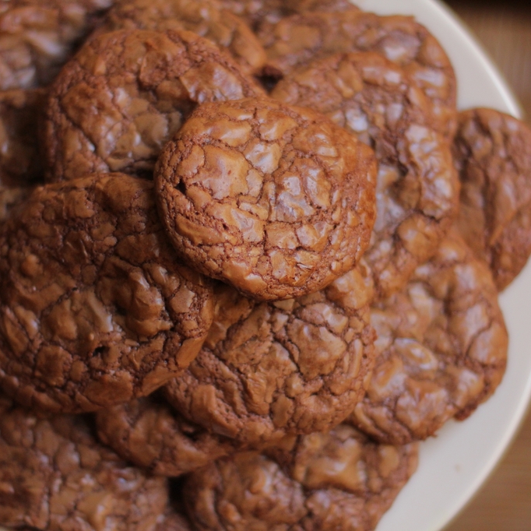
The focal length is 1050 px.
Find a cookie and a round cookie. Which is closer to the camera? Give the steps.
Cookie: at (398, 155), depth ≈ 33.8 cm
Round cookie: at (87, 297), depth ≈ 30.7 cm
Depths: 30.7 < 33.8
Closer: round cookie
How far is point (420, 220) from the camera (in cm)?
33.7
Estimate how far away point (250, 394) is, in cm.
31.6
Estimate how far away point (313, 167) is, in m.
0.296
